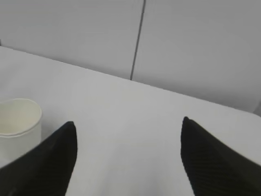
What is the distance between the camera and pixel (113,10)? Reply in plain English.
The camera sees pixel (113,10) at a depth of 50.4 cm.

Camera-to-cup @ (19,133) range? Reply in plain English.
From the viewpoint of this photo, the cup @ (19,133) is 27.3 cm away.

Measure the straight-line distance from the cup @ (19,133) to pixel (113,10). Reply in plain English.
The cup @ (19,133) and pixel (113,10) sit about 36.3 cm from each other.

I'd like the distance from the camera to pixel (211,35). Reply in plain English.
The distance between the camera and pixel (211,35) comes out to 50.6 cm.

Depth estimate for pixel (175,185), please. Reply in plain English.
The distance between the lens and pixel (175,185) is 34.2 cm.

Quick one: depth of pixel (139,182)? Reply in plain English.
The camera is separated from pixel (139,182) by 33.6 cm.

